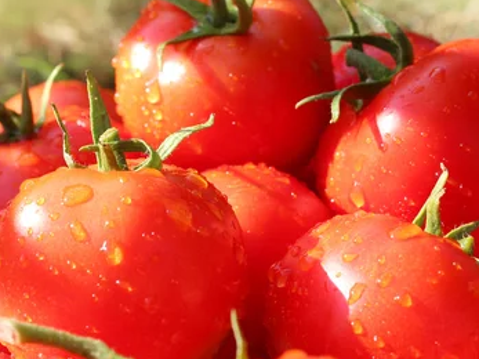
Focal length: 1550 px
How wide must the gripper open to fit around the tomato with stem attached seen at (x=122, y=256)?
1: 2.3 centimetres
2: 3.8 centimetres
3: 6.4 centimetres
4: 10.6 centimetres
3
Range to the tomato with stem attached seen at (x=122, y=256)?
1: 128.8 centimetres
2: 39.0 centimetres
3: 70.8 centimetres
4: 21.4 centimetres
2
